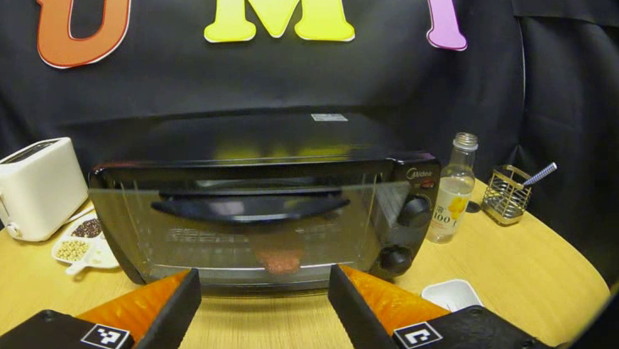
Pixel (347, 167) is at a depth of 0.214 m.
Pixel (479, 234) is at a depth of 0.381 m.
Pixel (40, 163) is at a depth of 0.276 m.
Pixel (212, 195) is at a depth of 0.200 m.
